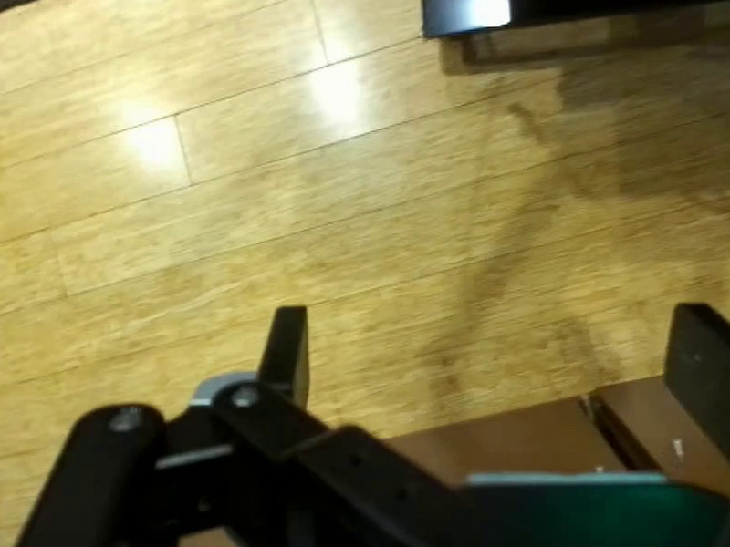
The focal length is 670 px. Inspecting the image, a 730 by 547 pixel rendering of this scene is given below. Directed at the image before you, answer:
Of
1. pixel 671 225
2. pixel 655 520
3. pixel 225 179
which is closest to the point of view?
pixel 655 520

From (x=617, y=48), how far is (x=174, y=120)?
0.809m

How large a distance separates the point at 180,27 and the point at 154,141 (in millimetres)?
220

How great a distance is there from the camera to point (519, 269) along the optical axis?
1187mm

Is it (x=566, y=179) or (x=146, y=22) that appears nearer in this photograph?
(x=566, y=179)

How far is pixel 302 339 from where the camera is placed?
0.485ft

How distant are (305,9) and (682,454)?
94.6 centimetres

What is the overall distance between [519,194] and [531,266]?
0.129 meters

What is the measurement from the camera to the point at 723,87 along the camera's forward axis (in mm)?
1119

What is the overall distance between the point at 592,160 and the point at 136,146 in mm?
844

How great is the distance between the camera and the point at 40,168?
1.315 metres

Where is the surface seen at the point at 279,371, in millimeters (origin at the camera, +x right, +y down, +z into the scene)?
(-17, 19, 133)

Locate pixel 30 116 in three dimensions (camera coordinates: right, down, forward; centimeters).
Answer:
(-66.0, -31.1, 131.3)

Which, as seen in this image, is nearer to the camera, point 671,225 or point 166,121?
point 671,225

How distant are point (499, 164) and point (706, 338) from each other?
1.068 metres

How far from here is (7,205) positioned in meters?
1.331

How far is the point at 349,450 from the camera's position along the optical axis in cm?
9.5

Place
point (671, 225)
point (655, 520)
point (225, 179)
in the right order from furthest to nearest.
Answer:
point (225, 179) > point (671, 225) > point (655, 520)

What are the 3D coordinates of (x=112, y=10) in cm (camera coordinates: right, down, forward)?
(-48.4, -50.6, 127.3)

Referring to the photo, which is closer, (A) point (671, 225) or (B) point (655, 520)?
(B) point (655, 520)

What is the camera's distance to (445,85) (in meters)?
1.184

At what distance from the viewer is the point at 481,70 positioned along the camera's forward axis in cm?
117.3

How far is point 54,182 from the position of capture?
1.312 meters
